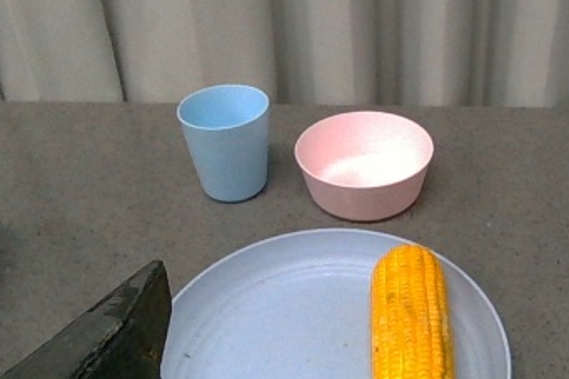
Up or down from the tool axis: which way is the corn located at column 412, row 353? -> Down
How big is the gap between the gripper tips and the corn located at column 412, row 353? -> Approx. 295 mm
